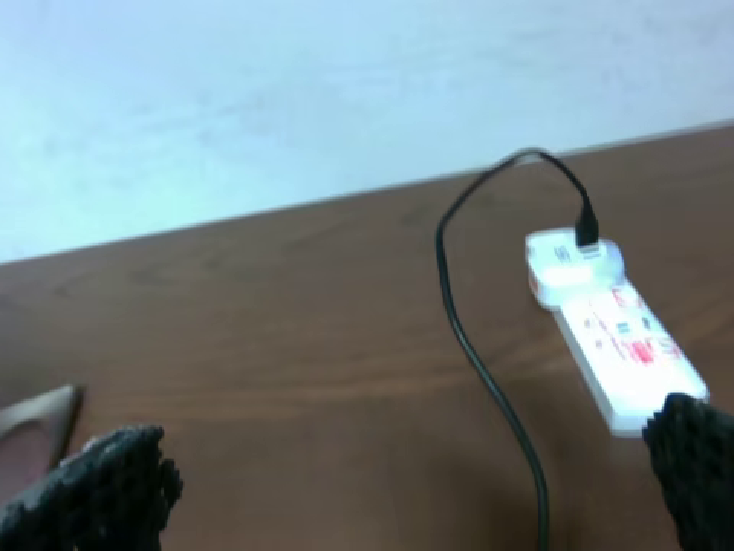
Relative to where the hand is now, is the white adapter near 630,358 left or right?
right
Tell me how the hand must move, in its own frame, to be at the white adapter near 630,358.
0.165 m right, 0.121 m down, 0.212 m forward
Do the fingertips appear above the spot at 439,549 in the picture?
yes
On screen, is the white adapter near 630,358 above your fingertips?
yes
